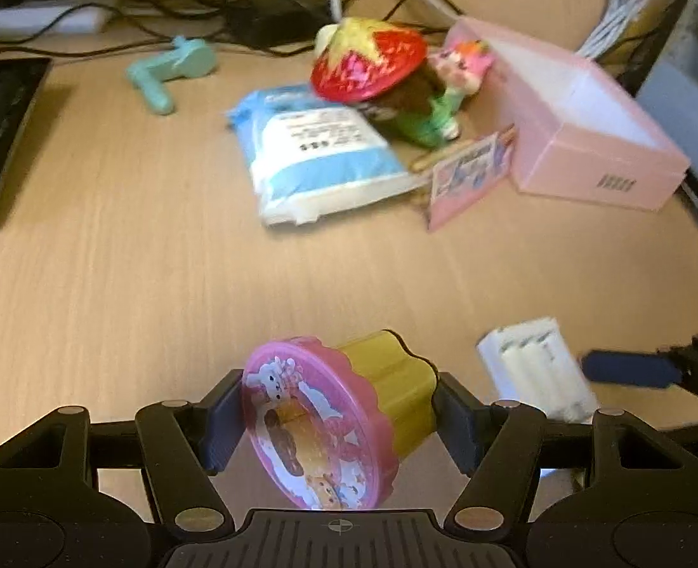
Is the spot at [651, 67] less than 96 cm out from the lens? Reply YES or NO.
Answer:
YES.
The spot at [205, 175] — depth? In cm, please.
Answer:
Around 26.6 cm.
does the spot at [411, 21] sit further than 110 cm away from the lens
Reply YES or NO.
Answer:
NO.
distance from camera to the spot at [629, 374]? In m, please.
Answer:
Around 0.217 m.
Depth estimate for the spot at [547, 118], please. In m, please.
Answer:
Around 0.315 m.
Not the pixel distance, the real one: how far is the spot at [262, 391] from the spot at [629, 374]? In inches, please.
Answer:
Around 7.7 in.
